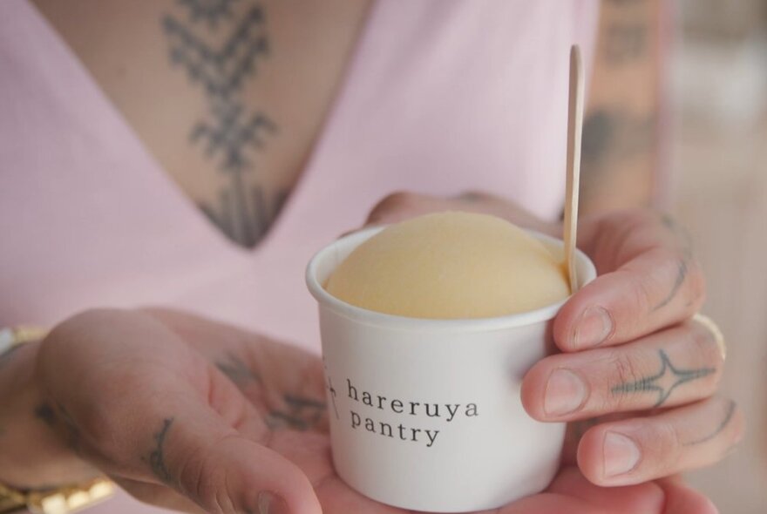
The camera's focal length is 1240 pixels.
> Longest side of the pale yellow dessert — how long? In inches, please. Tell me briefly.
That's around 2.4 inches.
> Compute the norm of the vector from the wooden spoon at 573,163 to the paper cup rim at 431,322. In inches, please. Tell me briefly.
They're about 2.2 inches apart.
> Give me the range from the camera to the paper cup rim. In inches, please. Tell me briefly.
12.5 inches or so.
